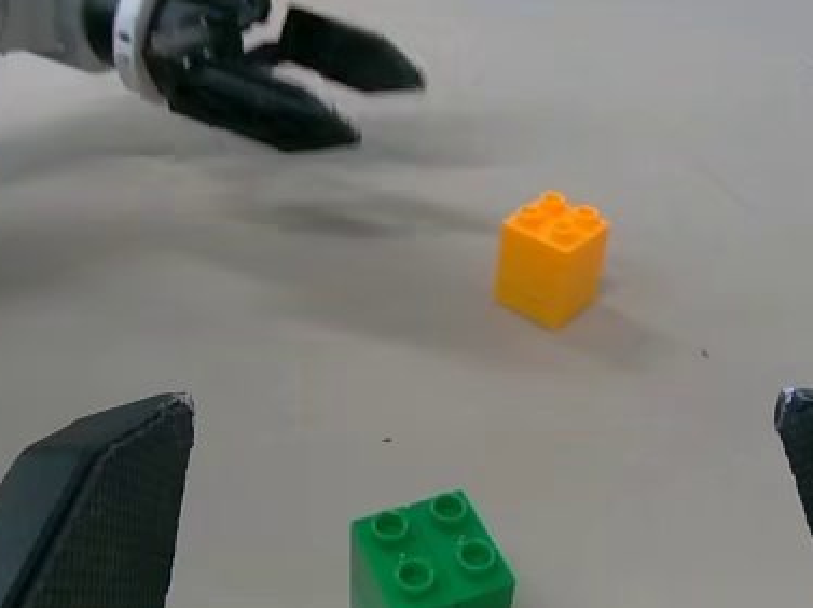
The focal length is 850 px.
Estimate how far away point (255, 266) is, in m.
0.360
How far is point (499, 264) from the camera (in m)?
0.338
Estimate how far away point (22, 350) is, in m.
0.313
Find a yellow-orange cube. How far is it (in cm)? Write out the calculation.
Pixel: (553, 251)
Edges: (535, 320), (564, 196)
Size in pixels = sqrt((564 - 535)^2 + (320 - 196)^2) = 127 px
Physical size: about 5.0 cm
Depth = focal length * physical size / size in pixels = 850 * 5.0 / 127 = 33.5 cm
